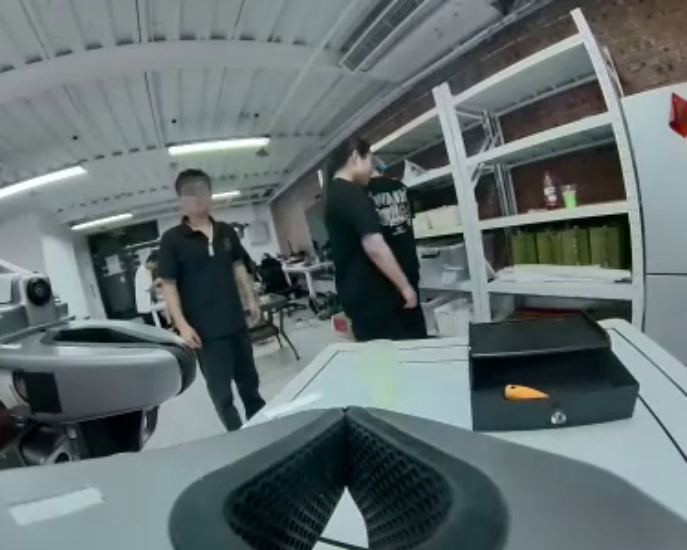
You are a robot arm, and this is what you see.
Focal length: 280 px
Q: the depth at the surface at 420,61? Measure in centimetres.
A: 211.8 centimetres, roughly.
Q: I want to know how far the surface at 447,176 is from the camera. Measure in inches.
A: Maybe 79.6 inches.
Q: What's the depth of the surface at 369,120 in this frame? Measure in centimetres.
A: Depth: 328.9 centimetres.
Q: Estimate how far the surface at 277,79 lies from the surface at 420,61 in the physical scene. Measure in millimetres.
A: Just about 1481 millimetres.
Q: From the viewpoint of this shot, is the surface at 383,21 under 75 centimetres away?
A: No.
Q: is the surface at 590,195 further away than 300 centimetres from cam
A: No.
